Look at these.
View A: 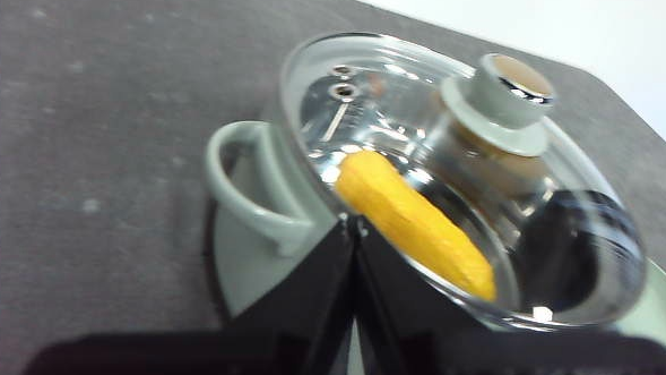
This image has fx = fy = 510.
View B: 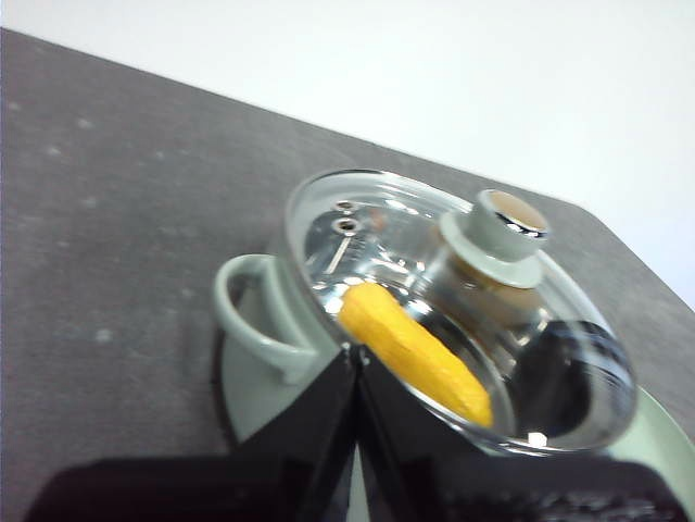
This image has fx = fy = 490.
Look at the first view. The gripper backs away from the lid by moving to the left.
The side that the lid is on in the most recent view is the right.
